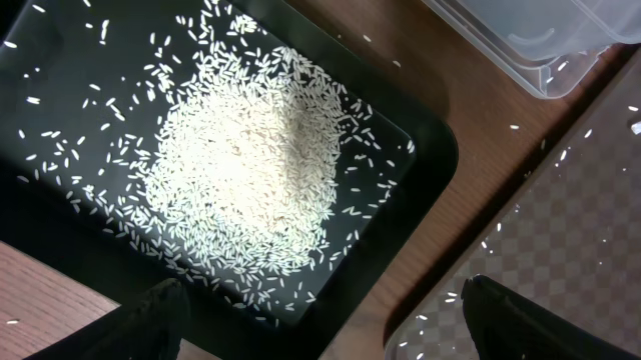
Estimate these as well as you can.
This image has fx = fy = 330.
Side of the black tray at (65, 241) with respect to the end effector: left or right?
left
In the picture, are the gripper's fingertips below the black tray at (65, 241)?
yes
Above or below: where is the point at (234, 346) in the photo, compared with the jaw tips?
below
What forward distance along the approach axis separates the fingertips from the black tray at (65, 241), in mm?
86
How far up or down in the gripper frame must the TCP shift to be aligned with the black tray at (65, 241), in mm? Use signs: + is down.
46
